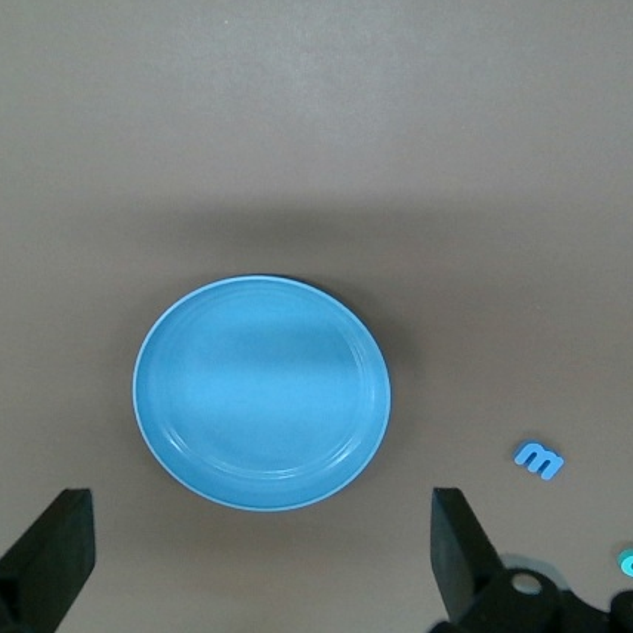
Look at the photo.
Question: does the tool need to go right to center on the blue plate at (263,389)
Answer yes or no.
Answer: No

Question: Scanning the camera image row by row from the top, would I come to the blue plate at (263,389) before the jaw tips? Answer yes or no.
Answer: Yes

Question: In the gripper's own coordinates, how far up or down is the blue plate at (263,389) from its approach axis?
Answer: Down: 4.7 cm

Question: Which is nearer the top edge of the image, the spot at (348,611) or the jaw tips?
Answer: The jaw tips

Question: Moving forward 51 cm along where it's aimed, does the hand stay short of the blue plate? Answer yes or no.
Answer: No

